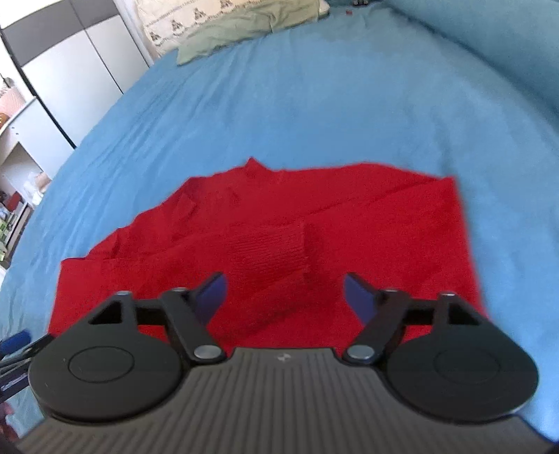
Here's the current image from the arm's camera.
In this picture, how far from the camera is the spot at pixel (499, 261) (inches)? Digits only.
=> 6.1
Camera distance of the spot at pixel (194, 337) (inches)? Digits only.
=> 2.5
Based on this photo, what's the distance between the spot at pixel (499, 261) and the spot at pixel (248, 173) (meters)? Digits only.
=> 0.273
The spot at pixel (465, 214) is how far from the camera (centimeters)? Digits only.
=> 19.2
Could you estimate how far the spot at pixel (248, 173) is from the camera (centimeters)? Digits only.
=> 29.5
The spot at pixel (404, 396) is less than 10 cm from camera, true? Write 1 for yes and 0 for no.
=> 1
